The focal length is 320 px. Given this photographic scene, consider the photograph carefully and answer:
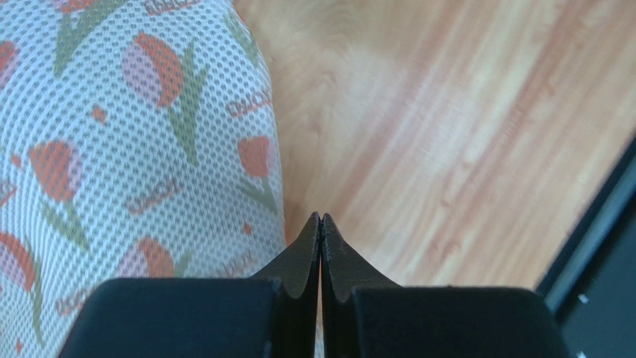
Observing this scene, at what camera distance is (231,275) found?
14.8 cm

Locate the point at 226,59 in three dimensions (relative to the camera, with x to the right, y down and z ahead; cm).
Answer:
(-4.1, -5.3, 13.9)

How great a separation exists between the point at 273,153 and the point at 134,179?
6.0 cm

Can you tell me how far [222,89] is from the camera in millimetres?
138

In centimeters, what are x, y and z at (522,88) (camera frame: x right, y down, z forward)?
(11.1, -5.2, 17.6)

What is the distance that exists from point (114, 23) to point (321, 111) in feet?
0.328

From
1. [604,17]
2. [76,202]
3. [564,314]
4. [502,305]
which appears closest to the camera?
[502,305]

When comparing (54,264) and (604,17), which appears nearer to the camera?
(54,264)

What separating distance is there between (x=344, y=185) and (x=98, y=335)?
15.7 centimetres

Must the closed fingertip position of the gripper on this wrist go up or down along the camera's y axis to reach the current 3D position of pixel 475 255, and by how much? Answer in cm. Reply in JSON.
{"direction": "down", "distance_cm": 2.4}

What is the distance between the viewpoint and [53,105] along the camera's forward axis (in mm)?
120

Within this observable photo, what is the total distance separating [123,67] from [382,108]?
0.123 meters

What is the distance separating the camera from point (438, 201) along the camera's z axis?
0.184m

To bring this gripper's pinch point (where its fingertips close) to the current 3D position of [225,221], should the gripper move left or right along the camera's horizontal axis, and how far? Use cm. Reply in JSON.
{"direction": "left", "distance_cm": 4.3}

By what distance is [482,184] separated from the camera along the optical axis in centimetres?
18.3

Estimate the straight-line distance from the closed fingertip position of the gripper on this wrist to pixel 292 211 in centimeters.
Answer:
3.9

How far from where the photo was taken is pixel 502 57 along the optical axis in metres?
0.174

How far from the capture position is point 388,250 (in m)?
0.188

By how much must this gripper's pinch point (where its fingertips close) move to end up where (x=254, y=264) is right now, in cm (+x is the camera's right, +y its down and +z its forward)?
(-3.1, 1.9, 0.2)

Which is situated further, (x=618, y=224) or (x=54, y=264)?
(x=618, y=224)

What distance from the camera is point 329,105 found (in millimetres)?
178

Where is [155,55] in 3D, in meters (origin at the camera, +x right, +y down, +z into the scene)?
(-0.068, -0.052, 0.130)

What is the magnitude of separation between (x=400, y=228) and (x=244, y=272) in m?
0.091

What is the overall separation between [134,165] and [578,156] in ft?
0.746

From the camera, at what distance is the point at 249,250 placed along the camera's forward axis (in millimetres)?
150

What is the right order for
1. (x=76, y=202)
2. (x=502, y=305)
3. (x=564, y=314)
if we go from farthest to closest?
(x=564, y=314) > (x=76, y=202) > (x=502, y=305)

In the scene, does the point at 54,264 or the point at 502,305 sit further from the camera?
the point at 54,264
